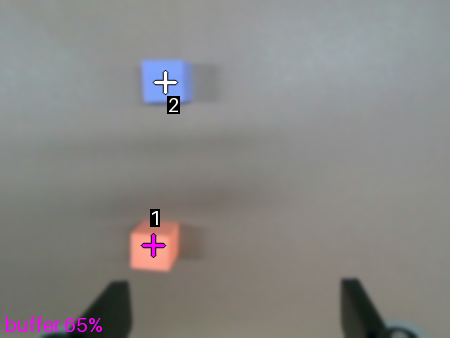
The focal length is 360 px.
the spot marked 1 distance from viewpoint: 565 mm.
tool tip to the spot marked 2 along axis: 370 mm.
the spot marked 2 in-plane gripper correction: Left 122 mm, then up 124 mm.
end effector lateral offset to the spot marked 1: Left 154 mm.
